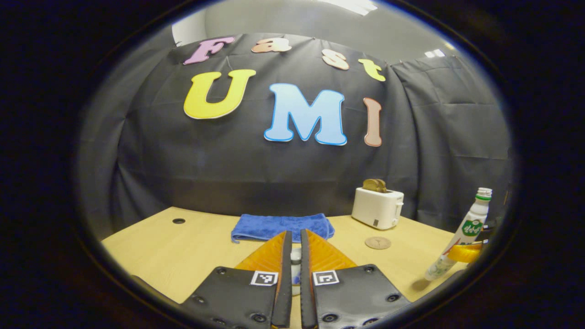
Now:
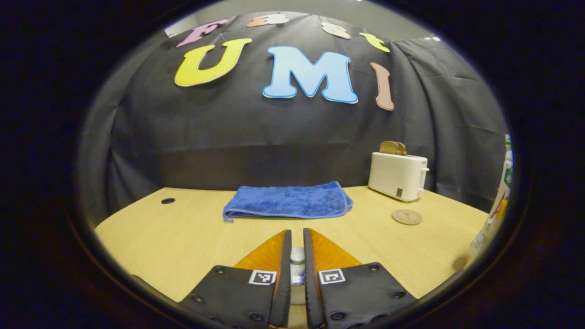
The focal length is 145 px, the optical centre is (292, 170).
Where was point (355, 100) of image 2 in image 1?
[344, 142]
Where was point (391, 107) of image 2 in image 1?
[378, 143]
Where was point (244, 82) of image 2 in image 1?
[248, 120]
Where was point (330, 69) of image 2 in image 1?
[324, 110]
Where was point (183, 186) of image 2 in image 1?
[189, 208]
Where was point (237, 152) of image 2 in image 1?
[241, 185]
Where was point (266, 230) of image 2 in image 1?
hidden
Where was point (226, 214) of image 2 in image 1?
[233, 236]
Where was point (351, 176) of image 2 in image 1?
[338, 207]
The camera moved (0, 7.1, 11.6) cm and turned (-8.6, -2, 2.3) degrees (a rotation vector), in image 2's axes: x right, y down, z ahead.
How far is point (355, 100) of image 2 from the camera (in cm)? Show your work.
Match in image 1: (344, 142)
Lens distortion: too large to triangulate
Depth ≈ 53.6 cm
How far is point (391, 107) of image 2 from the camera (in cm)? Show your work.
Match in image 1: (378, 143)
Lens distortion: too large to triangulate
Depth ≈ 57.3 cm
